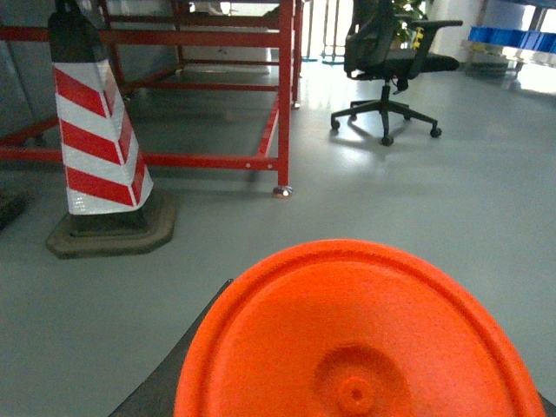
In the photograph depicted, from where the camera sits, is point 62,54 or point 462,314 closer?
point 462,314

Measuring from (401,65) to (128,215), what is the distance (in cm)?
151.8

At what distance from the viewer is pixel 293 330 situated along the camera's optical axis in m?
0.083

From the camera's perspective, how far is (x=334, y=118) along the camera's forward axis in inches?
82.66

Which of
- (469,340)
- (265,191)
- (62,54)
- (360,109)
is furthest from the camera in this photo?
(360,109)

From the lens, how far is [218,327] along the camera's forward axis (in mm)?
83

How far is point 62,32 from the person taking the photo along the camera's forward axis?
85.8 centimetres

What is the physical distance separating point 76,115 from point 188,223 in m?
0.456

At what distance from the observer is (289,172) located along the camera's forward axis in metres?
1.573

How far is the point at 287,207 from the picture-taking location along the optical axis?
51.28 inches

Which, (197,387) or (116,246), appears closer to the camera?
(197,387)

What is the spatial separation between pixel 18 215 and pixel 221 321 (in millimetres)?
1451

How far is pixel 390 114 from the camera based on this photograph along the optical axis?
244.2 centimetres

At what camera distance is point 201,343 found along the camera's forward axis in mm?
83

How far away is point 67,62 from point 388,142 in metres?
1.497

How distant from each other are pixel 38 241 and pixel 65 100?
18.28 inches

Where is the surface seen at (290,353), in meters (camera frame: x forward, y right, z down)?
(0.082, 0.002, 0.032)

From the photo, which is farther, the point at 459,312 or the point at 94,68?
the point at 94,68

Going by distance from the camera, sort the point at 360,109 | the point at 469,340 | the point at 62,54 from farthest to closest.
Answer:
the point at 360,109, the point at 62,54, the point at 469,340

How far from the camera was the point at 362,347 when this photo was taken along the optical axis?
81mm

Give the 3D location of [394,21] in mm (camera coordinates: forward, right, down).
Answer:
(1717, 547, -968)

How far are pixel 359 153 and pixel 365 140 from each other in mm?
206

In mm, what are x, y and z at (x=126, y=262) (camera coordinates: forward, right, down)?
(1010, -455, 134)
